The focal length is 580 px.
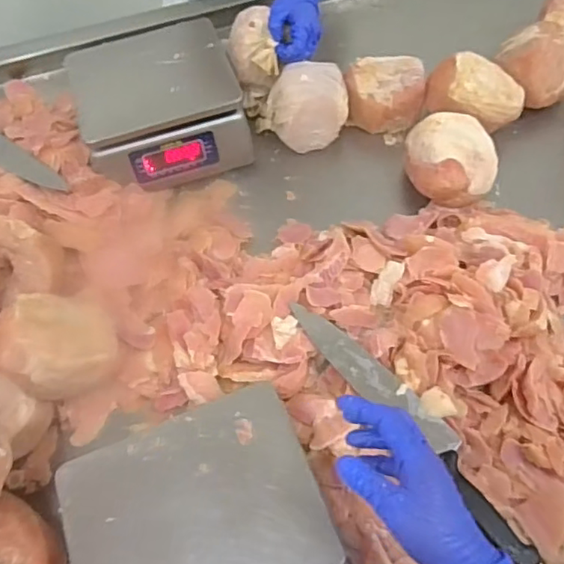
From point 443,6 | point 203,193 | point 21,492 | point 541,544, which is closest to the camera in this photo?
point 541,544

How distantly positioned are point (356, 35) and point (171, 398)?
80.0 cm

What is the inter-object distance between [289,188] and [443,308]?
30.2 cm

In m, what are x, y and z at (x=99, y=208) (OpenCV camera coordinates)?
(-0.243, -0.098, 0.772)

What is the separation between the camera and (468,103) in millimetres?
830

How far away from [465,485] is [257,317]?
295 millimetres

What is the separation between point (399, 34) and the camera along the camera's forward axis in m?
1.138

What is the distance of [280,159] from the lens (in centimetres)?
88.8

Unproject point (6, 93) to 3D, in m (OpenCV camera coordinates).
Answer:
(-0.459, -0.313, 0.963)

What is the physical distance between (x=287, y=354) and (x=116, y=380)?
20.7 centimetres

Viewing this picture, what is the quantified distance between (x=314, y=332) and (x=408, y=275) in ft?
0.466

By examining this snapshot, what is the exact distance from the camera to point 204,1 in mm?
1006

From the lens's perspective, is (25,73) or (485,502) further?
(25,73)

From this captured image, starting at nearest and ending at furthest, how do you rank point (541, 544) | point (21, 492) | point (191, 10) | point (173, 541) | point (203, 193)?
point (173, 541), point (541, 544), point (21, 492), point (203, 193), point (191, 10)

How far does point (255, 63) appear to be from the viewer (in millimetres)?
861

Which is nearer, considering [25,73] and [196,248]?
[196,248]

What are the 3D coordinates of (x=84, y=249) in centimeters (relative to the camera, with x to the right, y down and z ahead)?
(-25.3, -4.2, 74.2)

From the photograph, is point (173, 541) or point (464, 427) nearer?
point (173, 541)

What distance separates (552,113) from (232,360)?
0.668m

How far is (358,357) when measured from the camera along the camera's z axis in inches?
26.63

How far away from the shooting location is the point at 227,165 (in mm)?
861

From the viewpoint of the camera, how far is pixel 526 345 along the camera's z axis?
0.653 m

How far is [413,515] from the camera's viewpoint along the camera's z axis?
0.422 meters
